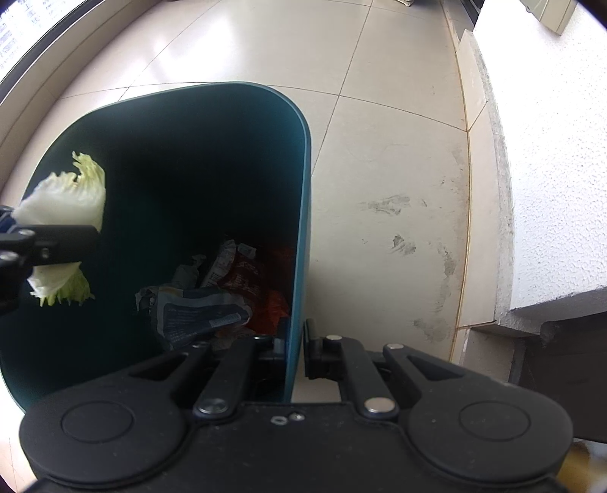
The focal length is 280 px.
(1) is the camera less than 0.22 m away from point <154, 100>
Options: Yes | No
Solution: Yes
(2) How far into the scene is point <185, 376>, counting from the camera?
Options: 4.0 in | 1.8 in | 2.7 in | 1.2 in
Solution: 2.7 in
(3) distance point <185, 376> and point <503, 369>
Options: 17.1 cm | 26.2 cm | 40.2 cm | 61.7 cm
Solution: 40.2 cm
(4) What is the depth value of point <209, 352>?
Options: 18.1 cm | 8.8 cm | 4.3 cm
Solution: 8.8 cm
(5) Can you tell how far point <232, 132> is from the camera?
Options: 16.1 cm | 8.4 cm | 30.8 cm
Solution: 16.1 cm
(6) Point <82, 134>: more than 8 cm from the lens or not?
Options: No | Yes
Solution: Yes
